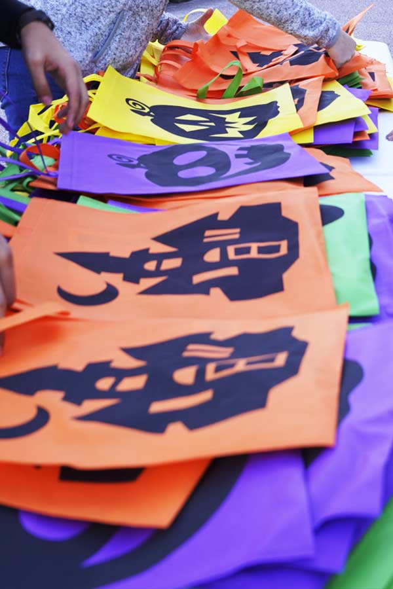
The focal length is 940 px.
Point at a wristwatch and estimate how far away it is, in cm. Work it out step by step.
Position in the image: (33, 18)
Endpoints: (16, 28), (47, 15)
Size in the image = √((47 − 16)² + (28 − 15)²) = 34 px
Physical size ≈ 5.5 cm
Distance = focal length × physical size / size in the image = 940 × 5.5 / 34 = 152.1 cm
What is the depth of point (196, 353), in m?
1.148
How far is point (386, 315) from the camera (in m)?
1.272
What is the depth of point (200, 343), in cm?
116.8
